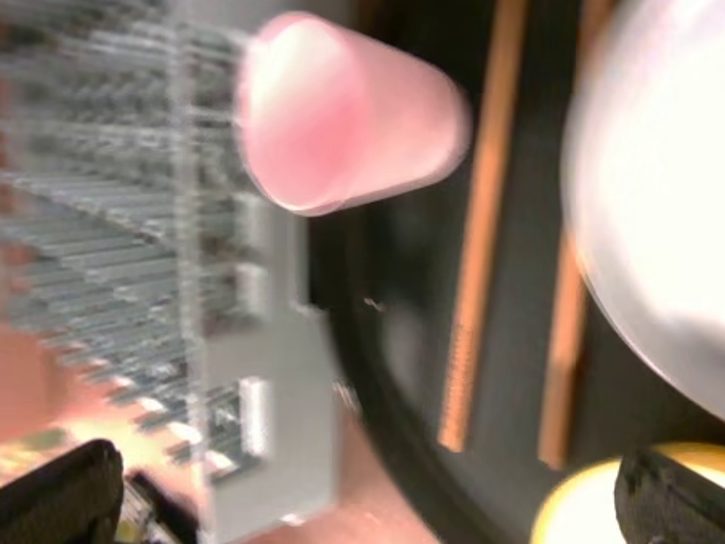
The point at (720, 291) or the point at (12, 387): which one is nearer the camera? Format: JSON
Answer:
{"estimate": "point at (720, 291)"}
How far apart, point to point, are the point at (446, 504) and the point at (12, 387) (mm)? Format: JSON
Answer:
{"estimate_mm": 855}
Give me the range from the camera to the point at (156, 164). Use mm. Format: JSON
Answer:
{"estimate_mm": 461}
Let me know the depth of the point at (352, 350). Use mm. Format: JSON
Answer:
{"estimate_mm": 324}
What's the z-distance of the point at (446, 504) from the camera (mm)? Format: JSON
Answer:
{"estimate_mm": 297}
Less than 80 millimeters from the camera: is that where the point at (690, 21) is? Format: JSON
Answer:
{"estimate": false}
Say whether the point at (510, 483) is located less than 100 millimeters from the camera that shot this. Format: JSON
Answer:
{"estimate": false}
